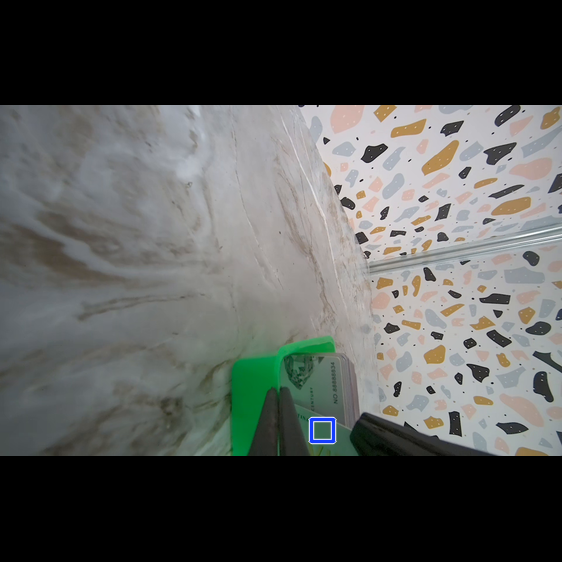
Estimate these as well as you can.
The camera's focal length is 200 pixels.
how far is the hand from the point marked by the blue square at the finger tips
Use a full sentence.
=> From the end effector fingertips to the point marked by the blue square it is 0.046 metres.
